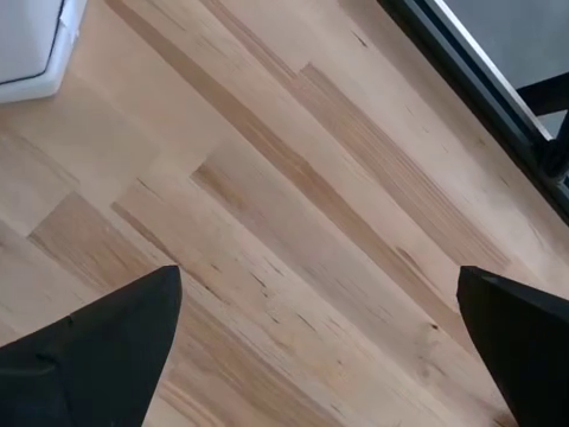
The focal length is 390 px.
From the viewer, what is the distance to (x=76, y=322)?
0.236 feet

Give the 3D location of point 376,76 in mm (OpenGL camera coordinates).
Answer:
(68, 101, -282)

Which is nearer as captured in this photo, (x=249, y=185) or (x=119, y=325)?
(x=119, y=325)

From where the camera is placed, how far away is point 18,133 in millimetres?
224

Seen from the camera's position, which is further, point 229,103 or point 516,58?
point 516,58

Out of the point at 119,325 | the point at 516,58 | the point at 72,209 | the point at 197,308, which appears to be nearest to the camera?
the point at 119,325

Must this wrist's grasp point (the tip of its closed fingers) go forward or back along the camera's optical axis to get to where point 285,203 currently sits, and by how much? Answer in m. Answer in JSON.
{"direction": "forward", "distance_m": 0.157}

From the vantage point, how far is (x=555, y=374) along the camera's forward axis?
0.239ft

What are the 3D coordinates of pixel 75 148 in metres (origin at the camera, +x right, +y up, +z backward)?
(-0.126, 0.039, -0.232)

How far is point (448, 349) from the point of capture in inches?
11.90

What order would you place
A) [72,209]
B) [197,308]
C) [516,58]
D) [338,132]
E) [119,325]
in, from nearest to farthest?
[119,325]
[72,209]
[197,308]
[338,132]
[516,58]

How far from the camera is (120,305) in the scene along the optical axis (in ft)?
0.259

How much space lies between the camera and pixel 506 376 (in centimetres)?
8.6

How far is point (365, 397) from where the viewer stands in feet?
0.941

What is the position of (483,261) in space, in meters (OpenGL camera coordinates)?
(0.160, -0.039, -0.307)

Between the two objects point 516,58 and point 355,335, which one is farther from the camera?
point 516,58

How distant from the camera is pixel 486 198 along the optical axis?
30.6 centimetres

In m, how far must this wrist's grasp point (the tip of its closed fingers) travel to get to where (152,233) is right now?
0.166

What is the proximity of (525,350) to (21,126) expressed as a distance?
262 mm

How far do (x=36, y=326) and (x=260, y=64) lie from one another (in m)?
0.215

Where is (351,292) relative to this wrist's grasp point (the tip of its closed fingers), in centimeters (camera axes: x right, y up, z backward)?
(3.7, -3.9, -17.0)

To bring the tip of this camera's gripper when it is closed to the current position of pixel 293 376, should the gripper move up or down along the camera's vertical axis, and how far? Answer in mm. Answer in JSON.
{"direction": "down", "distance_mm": 97}

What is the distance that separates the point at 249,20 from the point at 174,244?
0.514 ft

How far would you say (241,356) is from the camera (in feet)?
0.859

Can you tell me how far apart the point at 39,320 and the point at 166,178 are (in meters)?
0.113

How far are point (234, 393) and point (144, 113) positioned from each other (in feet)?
0.635

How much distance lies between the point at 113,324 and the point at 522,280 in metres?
0.338
